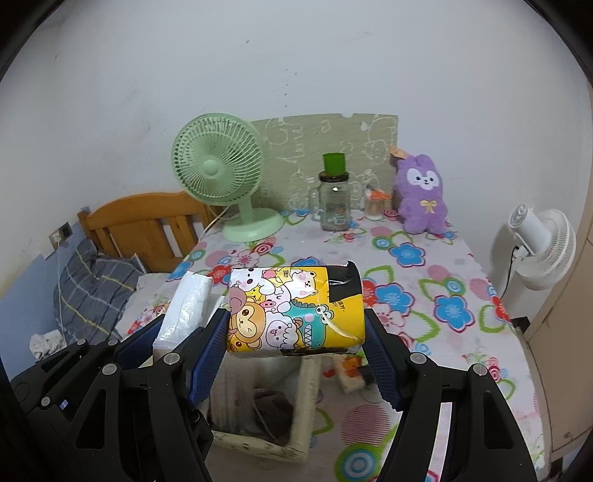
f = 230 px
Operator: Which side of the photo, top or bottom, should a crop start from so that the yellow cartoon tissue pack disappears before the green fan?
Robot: bottom
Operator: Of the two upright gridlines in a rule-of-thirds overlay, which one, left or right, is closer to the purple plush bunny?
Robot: right
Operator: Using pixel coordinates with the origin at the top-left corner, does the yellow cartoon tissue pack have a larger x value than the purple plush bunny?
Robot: no
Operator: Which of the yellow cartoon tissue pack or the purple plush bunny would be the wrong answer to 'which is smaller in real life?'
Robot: the purple plush bunny
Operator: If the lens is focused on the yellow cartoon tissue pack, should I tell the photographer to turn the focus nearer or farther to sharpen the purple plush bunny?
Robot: farther
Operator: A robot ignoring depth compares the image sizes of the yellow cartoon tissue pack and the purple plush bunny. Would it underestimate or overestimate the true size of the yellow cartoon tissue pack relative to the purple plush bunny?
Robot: overestimate
